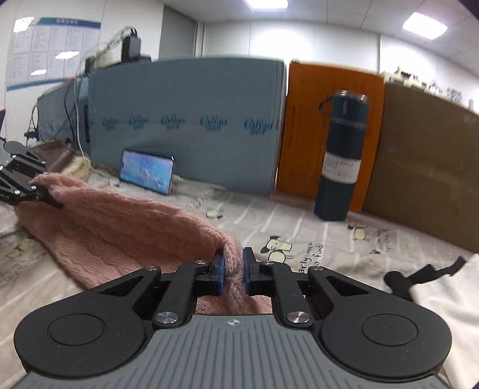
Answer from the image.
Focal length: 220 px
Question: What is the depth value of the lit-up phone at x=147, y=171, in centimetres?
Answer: 41.9 centimetres

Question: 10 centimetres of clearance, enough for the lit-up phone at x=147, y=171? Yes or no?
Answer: yes

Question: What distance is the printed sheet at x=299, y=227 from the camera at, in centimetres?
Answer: 33.2 centimetres

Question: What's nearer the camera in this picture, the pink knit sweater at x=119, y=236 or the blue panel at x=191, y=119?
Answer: the pink knit sweater

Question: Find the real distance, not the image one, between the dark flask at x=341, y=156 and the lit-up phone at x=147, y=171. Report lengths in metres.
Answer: 0.353 metres

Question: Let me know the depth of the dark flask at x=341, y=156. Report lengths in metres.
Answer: 0.309 metres

